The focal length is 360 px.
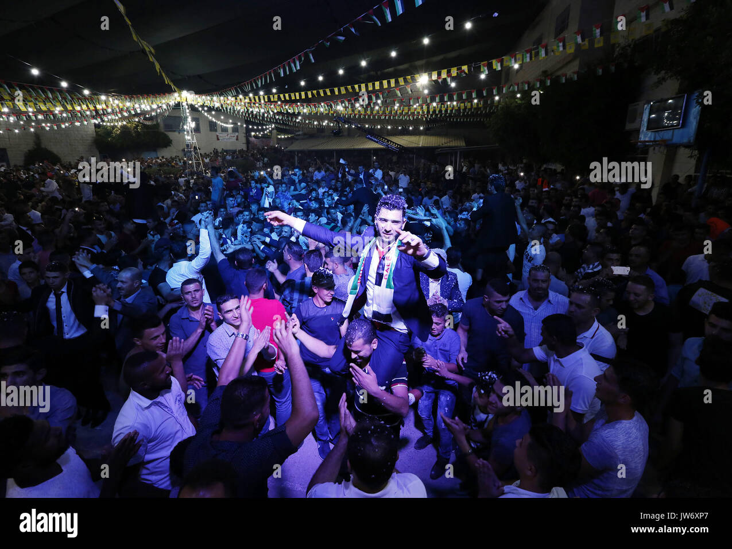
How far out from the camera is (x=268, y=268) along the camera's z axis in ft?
16.3

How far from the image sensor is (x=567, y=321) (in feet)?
9.07

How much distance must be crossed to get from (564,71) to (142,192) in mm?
18861

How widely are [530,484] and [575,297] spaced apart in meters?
1.81

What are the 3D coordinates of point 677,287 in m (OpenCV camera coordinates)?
(3.75, 0.16, 4.41)

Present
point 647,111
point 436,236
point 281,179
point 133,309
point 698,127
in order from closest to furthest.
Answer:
point 133,309 < point 436,236 < point 698,127 < point 647,111 < point 281,179

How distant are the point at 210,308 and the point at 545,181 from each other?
46.9 feet

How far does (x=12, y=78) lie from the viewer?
60.2ft

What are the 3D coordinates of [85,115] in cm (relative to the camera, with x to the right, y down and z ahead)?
(-1983, -1120, 2553)

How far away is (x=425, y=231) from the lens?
657cm

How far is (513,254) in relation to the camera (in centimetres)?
661

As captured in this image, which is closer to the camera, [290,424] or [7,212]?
[290,424]

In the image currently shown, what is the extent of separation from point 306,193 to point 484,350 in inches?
329

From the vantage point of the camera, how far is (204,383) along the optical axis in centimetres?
353

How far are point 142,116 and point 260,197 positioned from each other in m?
30.8

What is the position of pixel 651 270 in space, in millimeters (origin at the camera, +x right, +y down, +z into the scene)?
(3326, -50, 4263)

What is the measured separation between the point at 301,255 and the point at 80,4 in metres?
15.4

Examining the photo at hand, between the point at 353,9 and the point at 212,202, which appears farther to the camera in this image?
the point at 353,9

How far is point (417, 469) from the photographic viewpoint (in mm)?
3597

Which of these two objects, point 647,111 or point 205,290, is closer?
point 205,290

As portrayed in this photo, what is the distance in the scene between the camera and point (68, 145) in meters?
28.9

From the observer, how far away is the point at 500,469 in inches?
94.3

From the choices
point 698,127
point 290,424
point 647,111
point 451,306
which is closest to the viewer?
point 290,424
